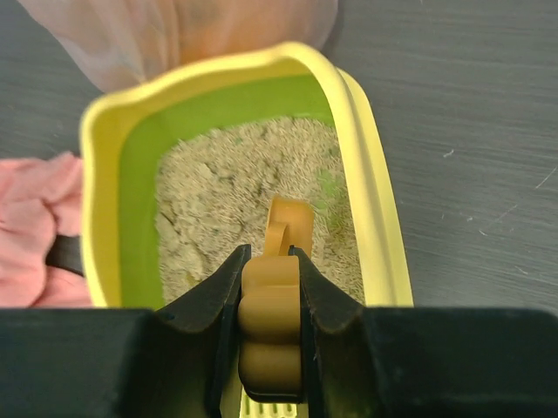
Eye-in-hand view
(1) Range to the handle at (271, 326) (m)? Round it.
Solution: ~0.11 m
(2) 0.3 m: is point (74, 92) farther than that from the camera? Reply YES or NO.
Solution: YES
(3) Find the real distance, not the image one, between point (246, 162) and the handle at (271, 326). [m] Round it.
Solution: ~0.30 m
(4) i need the depth for point (121, 87)
[m] Round it.
Solution: ~0.32 m
(5) the depth at point (384, 204) (m)? Round it.
Solution: ~0.29 m
(6) What is the true 3D distance from point (96, 180) to point (301, 263) (m)? Round it.
Solution: ~0.27 m
(7) Q: distance between point (121, 87) and point (74, 92) (m)? Round it.
Solution: ~0.25 m
(8) Say whether point (416, 65) sits closer to the lens than point (96, 180) does. Reply YES or NO.
Solution: NO
